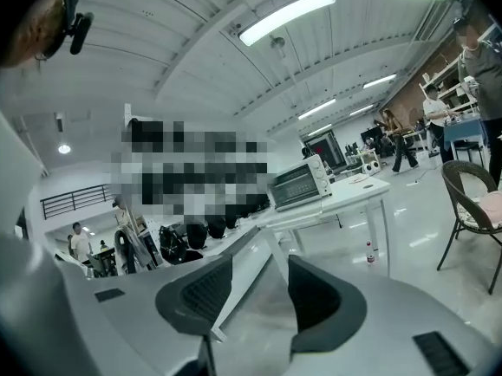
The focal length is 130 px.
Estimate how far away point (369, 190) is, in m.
0.531
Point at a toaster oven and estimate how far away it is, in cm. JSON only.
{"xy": [303, 184], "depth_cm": 82.7}
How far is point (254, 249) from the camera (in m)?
1.842
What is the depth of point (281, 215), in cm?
81.6
